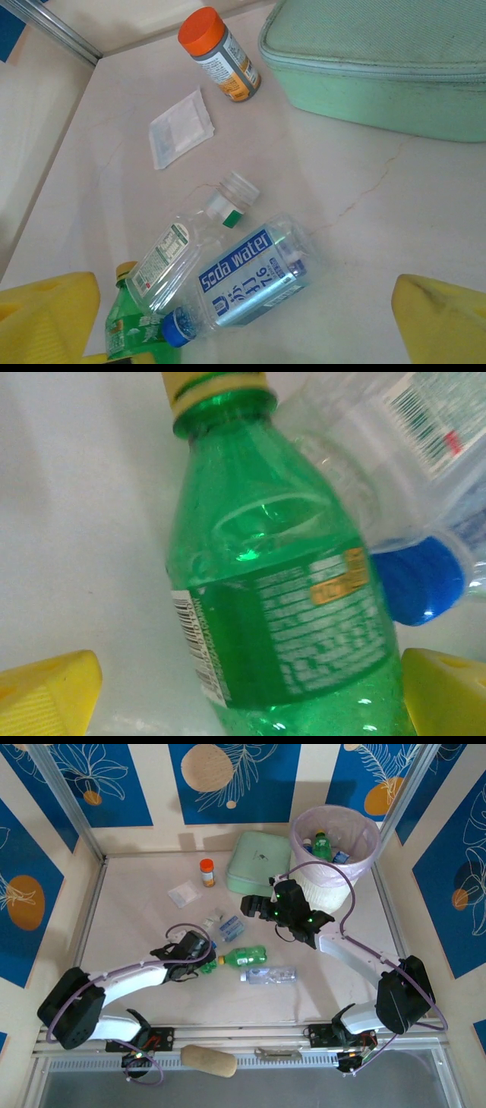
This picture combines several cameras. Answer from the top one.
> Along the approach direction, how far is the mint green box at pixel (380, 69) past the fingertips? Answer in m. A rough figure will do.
Approx. 0.16 meters.
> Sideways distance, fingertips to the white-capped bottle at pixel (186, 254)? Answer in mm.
54 millimeters left.
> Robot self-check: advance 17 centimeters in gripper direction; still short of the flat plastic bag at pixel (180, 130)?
Yes.
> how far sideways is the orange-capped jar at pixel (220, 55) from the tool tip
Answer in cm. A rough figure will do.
3 centimeters left.
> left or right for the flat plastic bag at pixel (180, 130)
Left.
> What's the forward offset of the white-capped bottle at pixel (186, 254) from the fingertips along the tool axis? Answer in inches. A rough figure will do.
Approx. 6 inches.
